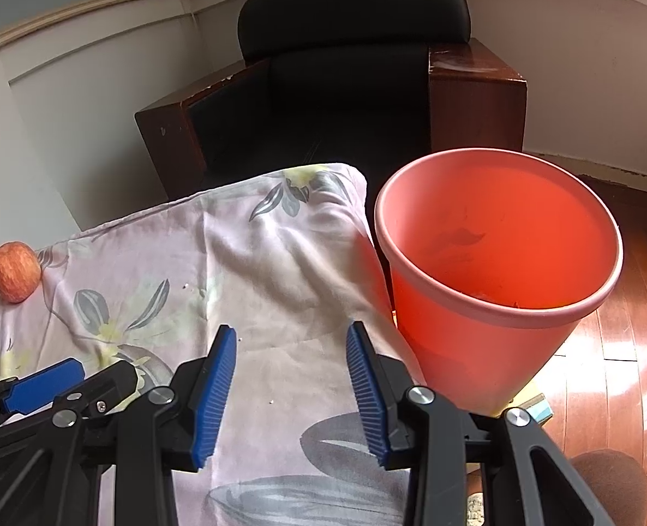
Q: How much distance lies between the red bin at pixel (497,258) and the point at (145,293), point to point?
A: roughly 0.405 m
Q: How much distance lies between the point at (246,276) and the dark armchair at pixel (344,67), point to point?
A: roughly 0.886 m
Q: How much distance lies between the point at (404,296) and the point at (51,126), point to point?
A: roughly 1.138 m
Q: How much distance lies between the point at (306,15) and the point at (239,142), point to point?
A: roughly 0.516 m
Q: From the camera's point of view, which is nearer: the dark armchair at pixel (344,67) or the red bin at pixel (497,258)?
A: the red bin
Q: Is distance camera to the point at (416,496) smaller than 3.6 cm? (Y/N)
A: N
